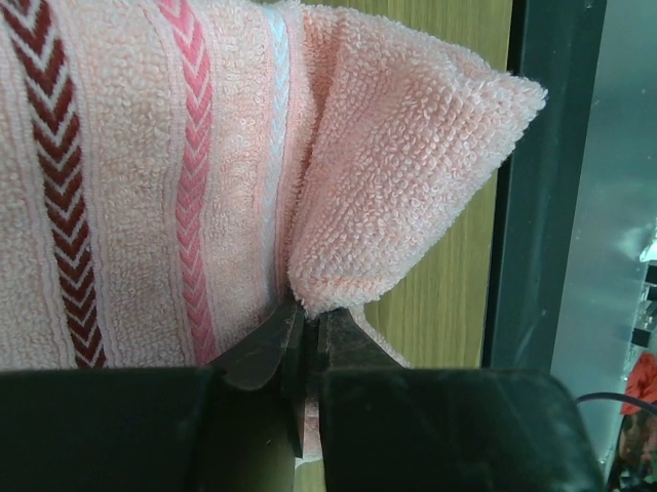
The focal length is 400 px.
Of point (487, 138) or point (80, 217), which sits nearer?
point (80, 217)

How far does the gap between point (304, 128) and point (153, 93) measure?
0.053m

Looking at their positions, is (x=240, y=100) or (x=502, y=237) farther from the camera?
(x=502, y=237)

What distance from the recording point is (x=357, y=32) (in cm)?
11.9

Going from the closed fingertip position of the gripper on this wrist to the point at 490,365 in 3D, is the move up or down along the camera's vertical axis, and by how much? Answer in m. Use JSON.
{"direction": "down", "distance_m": 0.073}

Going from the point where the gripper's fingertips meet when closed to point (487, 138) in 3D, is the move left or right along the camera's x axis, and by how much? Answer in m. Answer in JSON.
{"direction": "right", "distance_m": 0.048}

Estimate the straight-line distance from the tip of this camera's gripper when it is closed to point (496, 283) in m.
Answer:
0.190

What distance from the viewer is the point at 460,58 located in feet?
0.377

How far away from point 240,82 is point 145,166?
33 mm

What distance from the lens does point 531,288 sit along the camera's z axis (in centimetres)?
33.2

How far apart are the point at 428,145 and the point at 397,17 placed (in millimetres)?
91

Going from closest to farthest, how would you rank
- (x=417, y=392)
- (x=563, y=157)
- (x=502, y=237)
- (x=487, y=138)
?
(x=417, y=392)
(x=487, y=138)
(x=502, y=237)
(x=563, y=157)

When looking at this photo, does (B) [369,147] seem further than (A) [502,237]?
No

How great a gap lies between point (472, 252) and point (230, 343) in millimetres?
177

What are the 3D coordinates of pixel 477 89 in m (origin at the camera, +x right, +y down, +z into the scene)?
(0.039, -0.043, 0.106)

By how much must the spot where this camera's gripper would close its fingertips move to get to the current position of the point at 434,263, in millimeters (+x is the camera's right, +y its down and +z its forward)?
(65, -9, 79)

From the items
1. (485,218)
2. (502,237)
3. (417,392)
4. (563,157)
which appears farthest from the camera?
(563,157)

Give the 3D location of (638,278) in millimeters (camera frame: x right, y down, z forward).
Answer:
(471, 41, 611)

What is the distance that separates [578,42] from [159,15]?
314mm

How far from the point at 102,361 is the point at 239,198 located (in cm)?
5.8

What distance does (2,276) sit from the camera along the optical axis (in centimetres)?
8.5

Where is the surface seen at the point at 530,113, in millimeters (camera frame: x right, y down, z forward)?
(55, -38, 110)

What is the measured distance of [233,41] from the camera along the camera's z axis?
0.098 meters

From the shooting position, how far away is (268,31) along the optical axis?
0.352 feet

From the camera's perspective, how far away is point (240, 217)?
0.124 m

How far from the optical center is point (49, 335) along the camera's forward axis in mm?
97

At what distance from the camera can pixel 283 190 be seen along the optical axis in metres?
0.133
